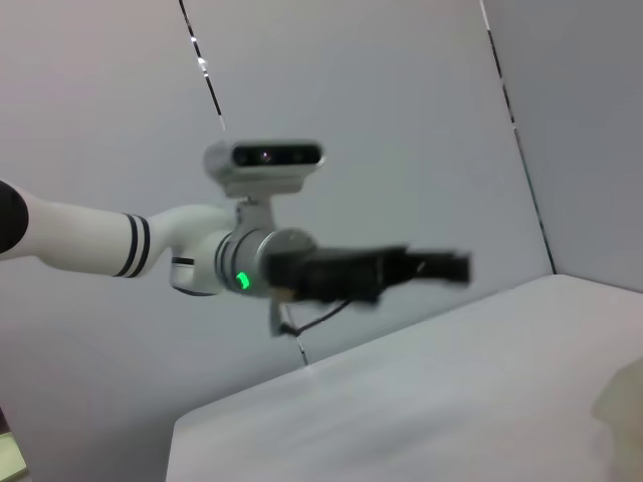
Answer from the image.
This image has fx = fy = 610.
What depth does the camera see the point at (417, 58) at, in centimeters?
=> 87.0 cm
depth from camera for the point at (546, 292)
[centimeters]
=> 87.2 cm
Which would the camera see as farther away: the point at (610, 127) or the point at (362, 222)?
=> the point at (362, 222)
Estimate depth: the point at (356, 188). [centimeters]
=> 88.1 cm
What's the distance from my viewpoint to the point at (54, 348), in centimeters?
=> 83.3 cm
From the camera, how far is the point at (214, 18), in centimeters?
=> 81.4 cm
